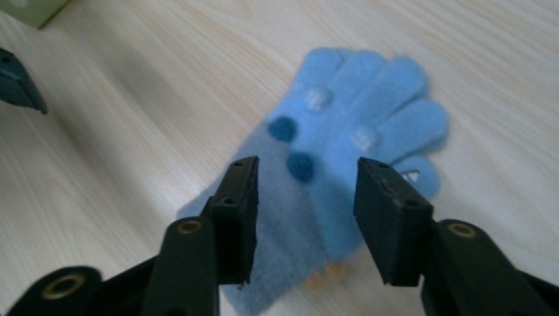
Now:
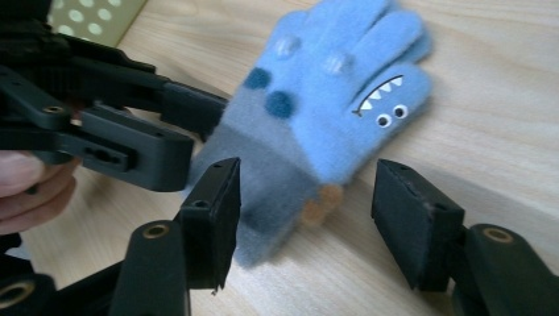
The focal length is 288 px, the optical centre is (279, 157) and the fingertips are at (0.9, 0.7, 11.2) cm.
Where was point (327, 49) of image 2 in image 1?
[358, 118]
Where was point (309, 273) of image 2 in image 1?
out of view
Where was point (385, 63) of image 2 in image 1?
[407, 153]
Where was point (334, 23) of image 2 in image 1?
[369, 90]
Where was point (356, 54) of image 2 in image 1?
[384, 133]
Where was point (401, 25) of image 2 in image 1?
[430, 121]
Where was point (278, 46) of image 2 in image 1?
[311, 99]
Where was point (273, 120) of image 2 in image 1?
[292, 179]
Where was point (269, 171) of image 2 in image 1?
[280, 233]
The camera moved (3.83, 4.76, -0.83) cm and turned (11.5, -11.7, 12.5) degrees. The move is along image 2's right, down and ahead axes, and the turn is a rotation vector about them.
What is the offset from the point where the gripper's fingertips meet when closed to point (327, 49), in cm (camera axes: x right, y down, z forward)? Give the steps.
In image 1: (358, 118)
Lens distortion: small
With the camera's turn undone = (358, 118) rotated by (-11.5, 11.7, -12.5) degrees = (419, 151)
Parallax in y = 151 - 49 = 102 px
Pixels from centre = 151 - 157 = -6 px
Depth = (focal length × move down - pixels from centre × move ahead) / parallax = (288 × 4.76 - (-6) × (-0.83)) / 102 = (1370.88 - 4.98) / 102 = 1365.9 / 102 = 13.4 cm
Right of the camera = (x - centre x) × depth / focal length = (327 - 279) × 13.4 / 288 = 2.2 cm
Down from the camera = (y - centre y) × depth / focal length = (49 - 157) × 13.4 / 288 = -5.0 cm
From the fingertips = (right, down, depth) - fingertips = (2.2, -5.0, 13.4) - (0.9, 0.7, 11.2) = (1.3, -5.7, 2.2) cm
Between the fingers? no
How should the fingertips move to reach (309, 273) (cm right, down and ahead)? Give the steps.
In image 1: out of view, so can't triangulate
Depth ≈ 12.3 cm
Right of the camera = (x - centre x) × depth / focal length = (309 - 279) × 12.3 / 288 = 1.3 cm
Down from the camera = (y - centre y) × depth / focal length = (273 - 157) × 12.3 / 288 = 5.0 cm
From the fingertips = (right, down, depth) - fingertips = (1.3, 5.0, 12.3) - (0.9, 0.7, 11.2) = (0.4, 4.3, 1.1) cm
Between the fingers? no
